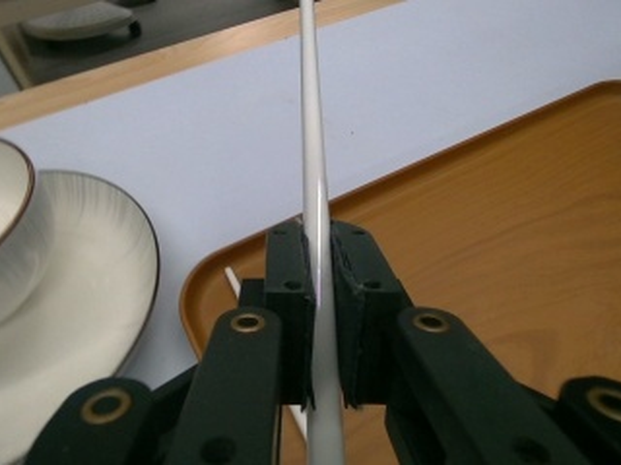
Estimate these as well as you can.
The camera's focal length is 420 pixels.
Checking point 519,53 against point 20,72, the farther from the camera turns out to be point 20,72.
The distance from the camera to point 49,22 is 1.47 meters.
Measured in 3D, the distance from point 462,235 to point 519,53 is 0.23 meters.
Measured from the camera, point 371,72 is 0.38 meters away.
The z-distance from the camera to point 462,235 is 0.26 meters.
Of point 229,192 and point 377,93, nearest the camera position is point 229,192.
